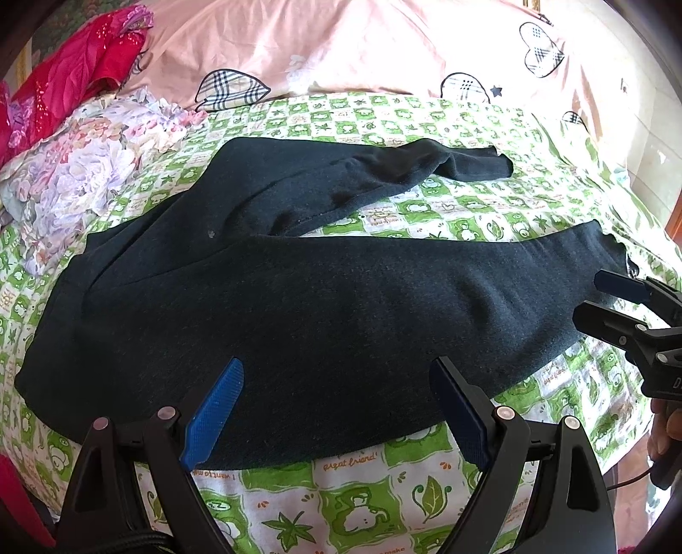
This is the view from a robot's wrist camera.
the green-checked bed at [362, 490] vs the point at [345, 163] farther: the point at [345, 163]
distant one of the point at [261, 346], the point at [547, 234]: the point at [547, 234]
Euclidean distance the green-checked bed at [362, 490] to the point at [355, 249]: 16.8 cm
depth reading for the point at [351, 377]: 14.9 cm
camera depth of the point at [355, 249]: 20.4 cm
